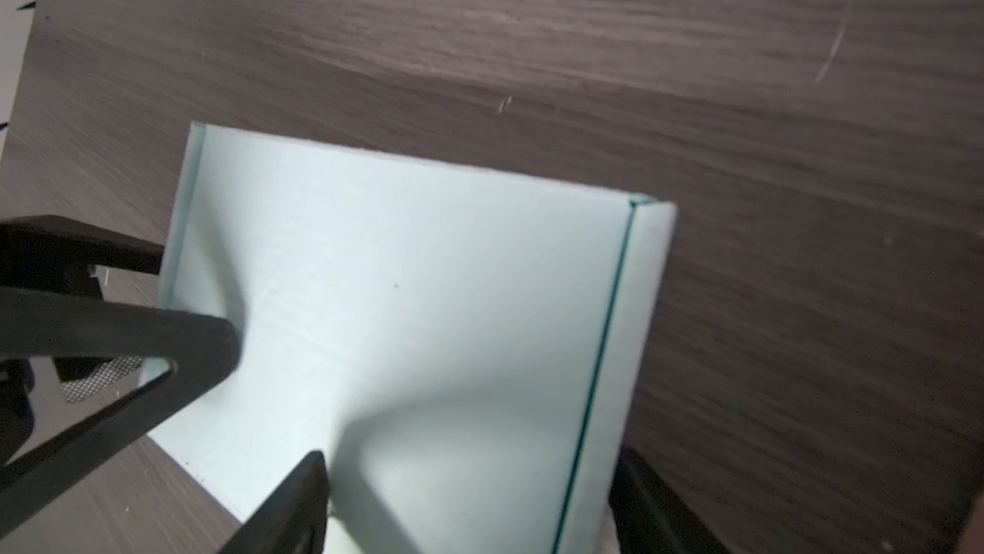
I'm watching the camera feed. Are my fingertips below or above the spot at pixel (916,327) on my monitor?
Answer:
below
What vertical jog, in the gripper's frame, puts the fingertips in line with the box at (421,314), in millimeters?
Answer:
up 35 millimetres
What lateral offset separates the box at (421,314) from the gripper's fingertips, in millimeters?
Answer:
left 13 millimetres
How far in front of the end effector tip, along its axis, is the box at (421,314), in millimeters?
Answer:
9 millimetres
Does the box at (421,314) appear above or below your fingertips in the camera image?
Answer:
above
